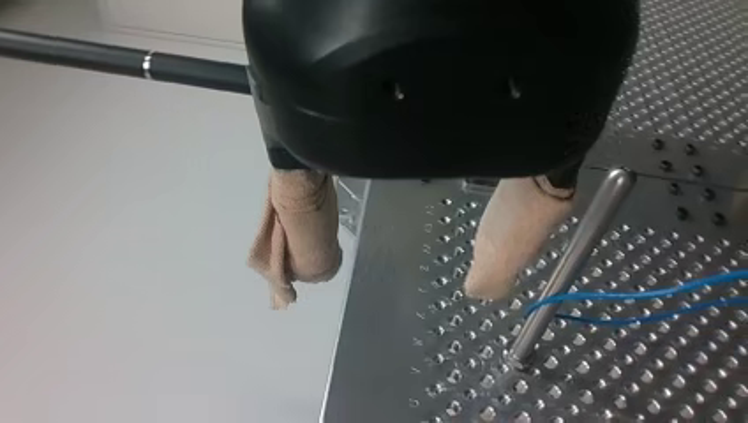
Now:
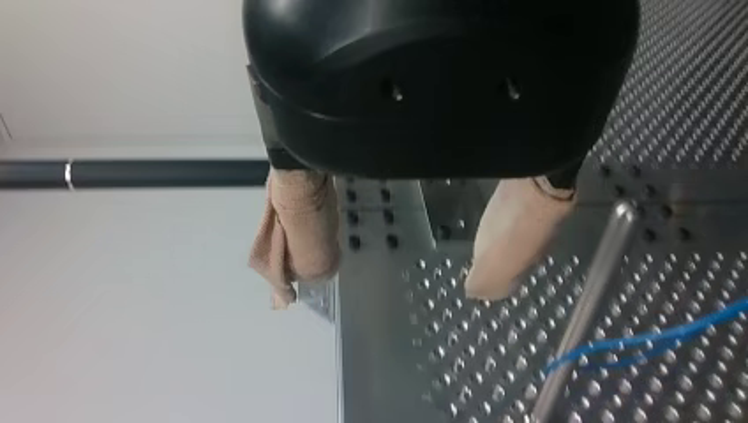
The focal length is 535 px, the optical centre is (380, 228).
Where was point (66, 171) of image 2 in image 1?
[145, 61]
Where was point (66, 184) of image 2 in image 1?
[143, 73]
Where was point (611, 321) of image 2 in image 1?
[614, 285]
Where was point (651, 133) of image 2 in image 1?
[719, 112]
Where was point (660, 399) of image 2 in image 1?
[639, 362]
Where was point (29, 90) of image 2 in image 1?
out of view
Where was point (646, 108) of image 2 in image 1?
[722, 86]
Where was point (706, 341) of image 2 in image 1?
[704, 321]
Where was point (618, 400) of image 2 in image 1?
[598, 355]
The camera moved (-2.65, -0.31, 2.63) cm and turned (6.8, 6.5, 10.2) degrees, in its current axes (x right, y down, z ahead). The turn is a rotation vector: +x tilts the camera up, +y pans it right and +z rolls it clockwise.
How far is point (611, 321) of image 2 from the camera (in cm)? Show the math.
In image 1: (614, 285)
Lens distortion: small
Without the rotation = (614, 285) rotated by (-6.8, -6.5, -10.2) degrees = (560, 310)
Disparity in x = 560 − 611 = -51 px
Pixels from centre = 560 − 380 = 180 px
Depth = (focal length × move right − pixels from centre × move ahead) / disparity = (535 × (-2.65) − 180 × 2.63) / (-51) = (-1417.75 − 473.4) / (-51) = -1891.15 / (-51) = 37.1 cm
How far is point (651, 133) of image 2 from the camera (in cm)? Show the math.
In image 1: (719, 112)
Lens distortion: small
Without the rotation = (719, 112) rotated by (-6.8, -6.5, -10.2) degrees = (615, 134)
Disparity in x = 615 − 651 = -36 px
Pixels from centre = 615 − 380 = 235 px
Depth = (focal length × move right − pixels from centre × move ahead) / disparity = (535 × (-2.65) − 235 × 2.63) / (-36) = (-1417.75 − 618.05) / (-36) = -2035.8 / (-36) = 56.5 cm
